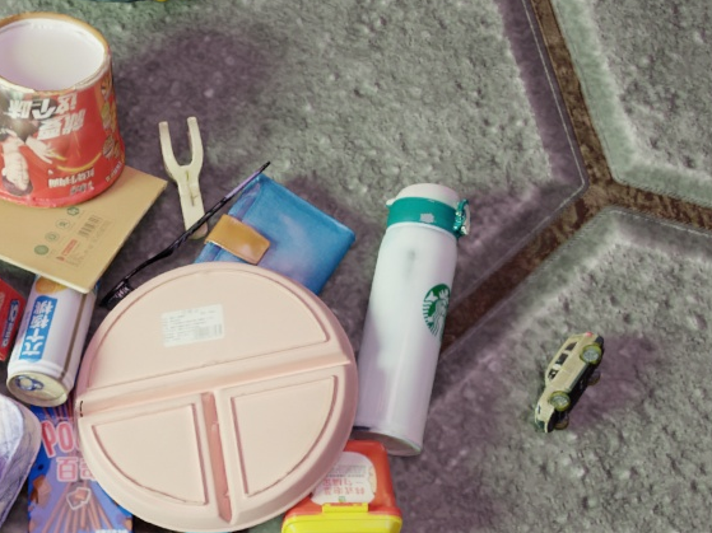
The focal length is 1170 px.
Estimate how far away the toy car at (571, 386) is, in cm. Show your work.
Edge pixels: (597, 334), (536, 427)
Real size across the view ≈ 9.1 cm
Apparent size = √((597 − 536)² + (427 − 334)²) = 111 px
Depth = focal length × real size ÷ apparent size = 1170 × 9.1 ÷ 111 = 95.9 cm
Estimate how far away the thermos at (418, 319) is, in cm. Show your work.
Edge pixels: (440, 184), (385, 449)
Real size across the view ≈ 22.3 cm
Apparent size = √((440 − 385)² + (449 − 184)²) = 271 px
Depth = focal length × real size ÷ apparent size = 1170 × 22.3 ÷ 271 = 96.3 cm
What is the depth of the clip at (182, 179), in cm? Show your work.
Edge pixels: (167, 122), (185, 226)
Real size across the view ≈ 9.0 cm
Apparent size = √((185 − 167)² + (226 − 122)²) = 106 px
Depth = focal length × real size ÷ apparent size = 1170 × 9.0 ÷ 106 = 99.3 cm
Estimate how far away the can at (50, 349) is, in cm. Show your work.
Edge pixels: (63, 286), (32, 406)
Real size across the view ≈ 10.1 cm
Apparent size = √((63 − 32)² + (406 − 286)²) = 124 px
Depth = focal length × real size ÷ apparent size = 1170 × 10.1 ÷ 124 = 95.3 cm
